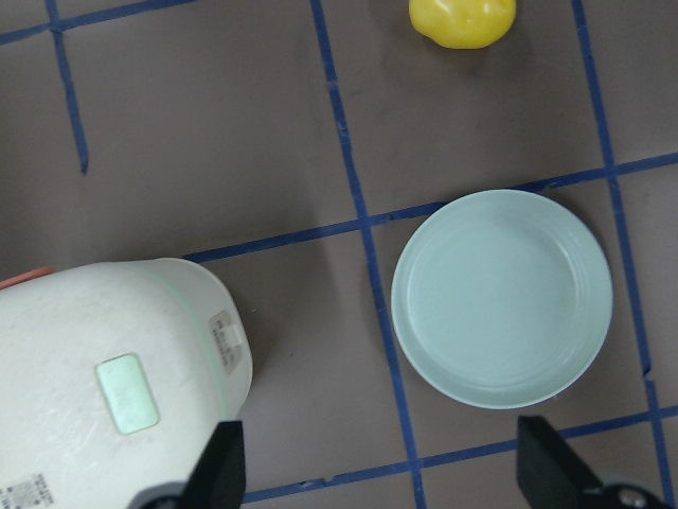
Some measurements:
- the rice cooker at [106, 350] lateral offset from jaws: Left by 14.9 cm
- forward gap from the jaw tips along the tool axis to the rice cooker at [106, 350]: 12.5 cm
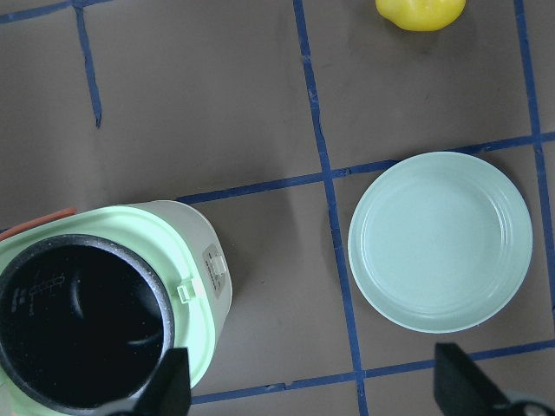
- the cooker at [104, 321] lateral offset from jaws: Left by 18.9 cm
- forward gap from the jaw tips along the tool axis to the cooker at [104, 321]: 23.8 cm
